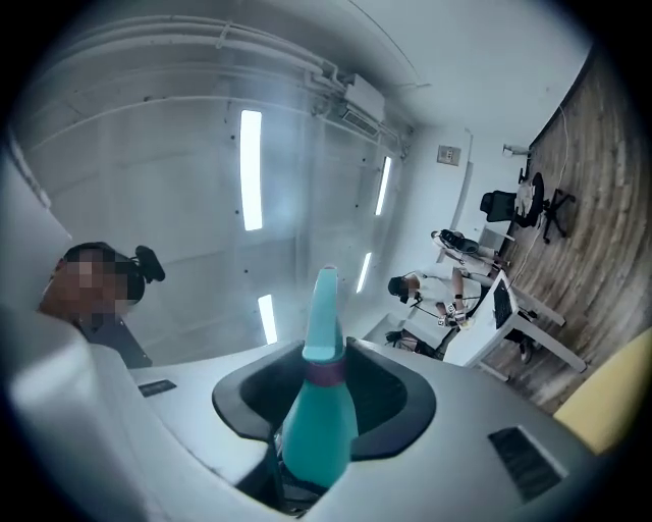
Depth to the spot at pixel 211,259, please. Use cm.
Maybe 258.7 cm.
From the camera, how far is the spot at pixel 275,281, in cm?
It's about 375.5 cm away.
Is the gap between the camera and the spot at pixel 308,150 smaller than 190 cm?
no
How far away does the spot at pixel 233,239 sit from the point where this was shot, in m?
The camera is 2.718 m from the spot at pixel 233,239.
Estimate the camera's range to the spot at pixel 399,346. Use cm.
About 235.4 cm.
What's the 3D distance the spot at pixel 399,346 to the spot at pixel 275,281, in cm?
I'd say 303.7 cm.
